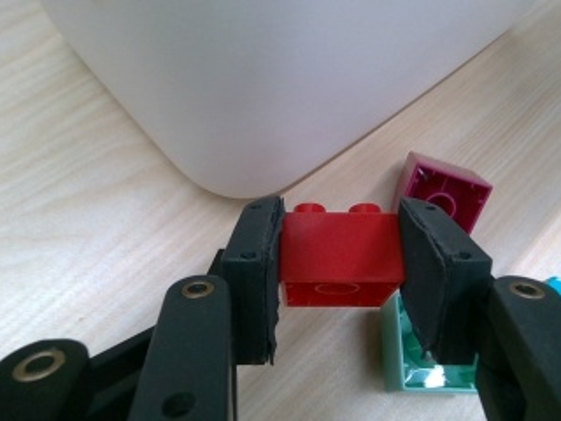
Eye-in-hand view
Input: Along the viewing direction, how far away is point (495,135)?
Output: 19.7 centimetres
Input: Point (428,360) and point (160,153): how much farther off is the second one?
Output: 5.8 centimetres
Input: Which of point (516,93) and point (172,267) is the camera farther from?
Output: point (516,93)
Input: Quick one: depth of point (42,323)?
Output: 14.6 centimetres
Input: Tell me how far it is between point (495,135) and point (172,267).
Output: 17.6 centimetres
